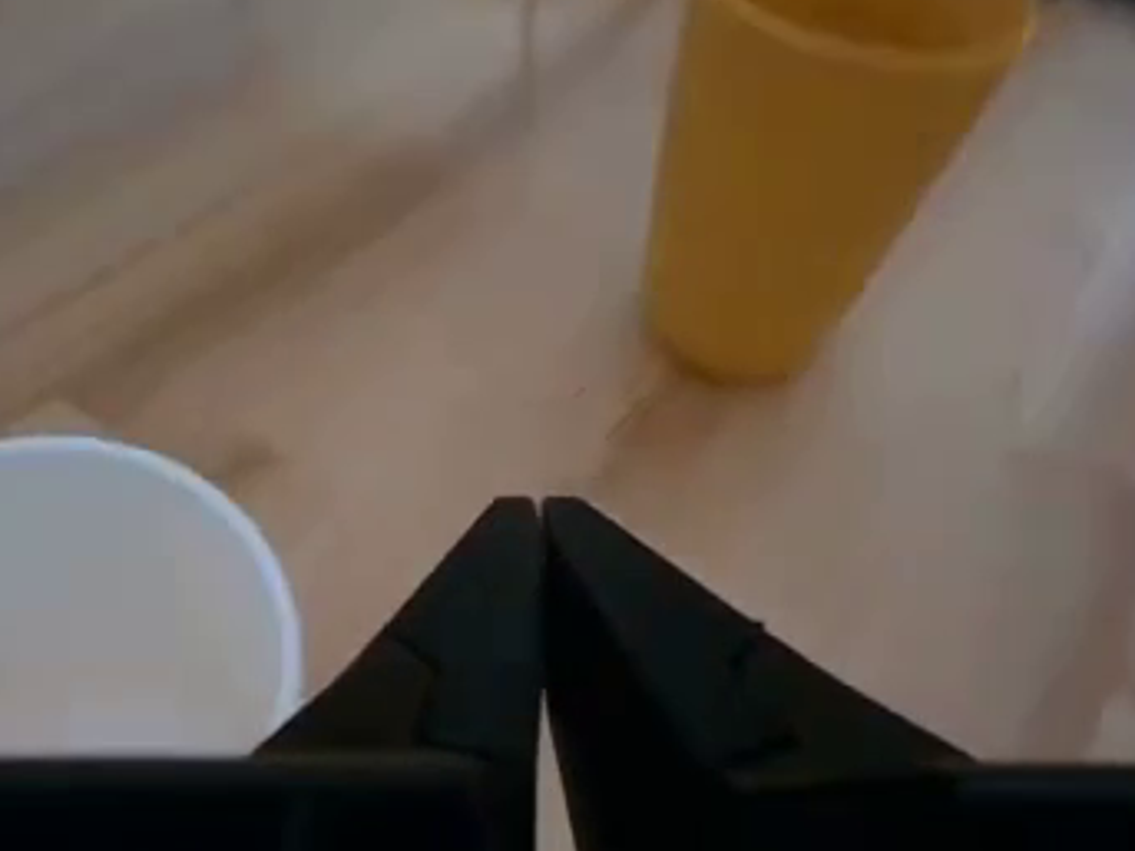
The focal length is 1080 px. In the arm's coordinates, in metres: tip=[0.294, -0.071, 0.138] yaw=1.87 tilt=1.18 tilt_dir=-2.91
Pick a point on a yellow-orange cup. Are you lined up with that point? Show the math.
Yellow-orange cup: at (862, 14)
Going straight down, the gripper lands: below the image
Error right in the image ≈ 0.113 m
Error up in the image ≈ 0.223 m
Image right, in the arm's axes = (cos(yaw), sin(yaw)) = (cos(1.87), sin(1.87)) = (-0.295, 0.956)
Image up, in the arm's axes = (-sin(yaw), cos(yaw)) = (-0.956, -0.295)
Move = error right × image right + error up × image up = 0.113 × (-0.295, 0.956) + 0.223 × (-0.956, -0.295) = (-0.247, 0.042) m
New position = tip + move = (0.294, -0.071) + (-0.247, 0.042) = (0.047, -0.029) m
Length of the move = √((-0.247)² + 0.042²) = 0.251 m
Lined up (within 0.02 m)? 0.251 ≥ 0.02, so no
